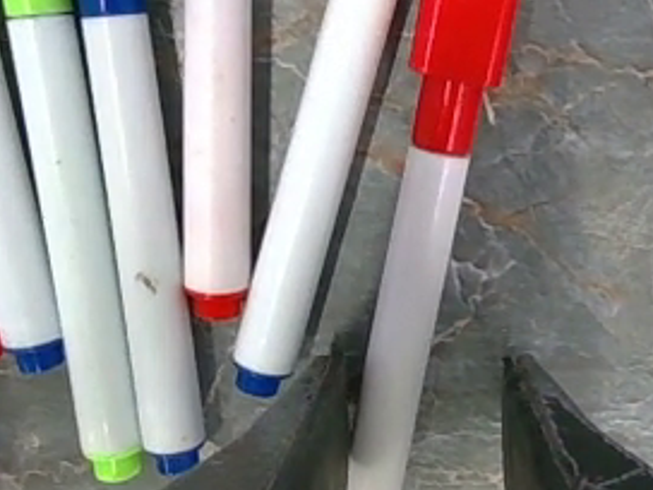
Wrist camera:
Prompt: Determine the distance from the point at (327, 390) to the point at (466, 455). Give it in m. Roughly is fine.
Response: roughly 0.04 m

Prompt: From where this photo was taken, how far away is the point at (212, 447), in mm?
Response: About 159 mm from the camera.

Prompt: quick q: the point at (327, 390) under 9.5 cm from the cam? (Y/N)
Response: N

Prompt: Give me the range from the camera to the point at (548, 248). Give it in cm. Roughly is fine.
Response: 14 cm or so.

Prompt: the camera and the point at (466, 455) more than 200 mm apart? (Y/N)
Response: N

